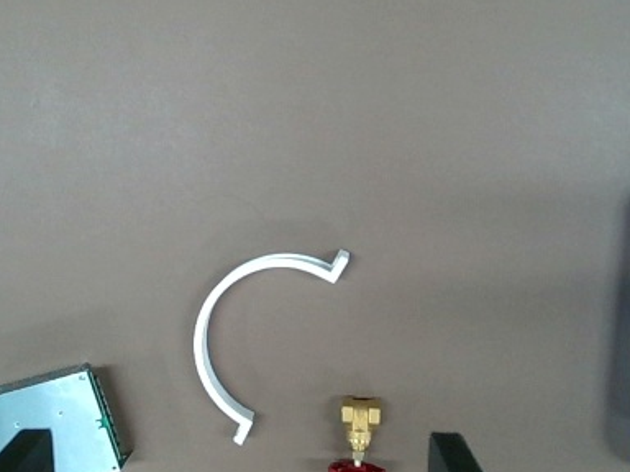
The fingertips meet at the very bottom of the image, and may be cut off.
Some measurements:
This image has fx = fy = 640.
Relative to the end effector, the white curved strip falls on the left.
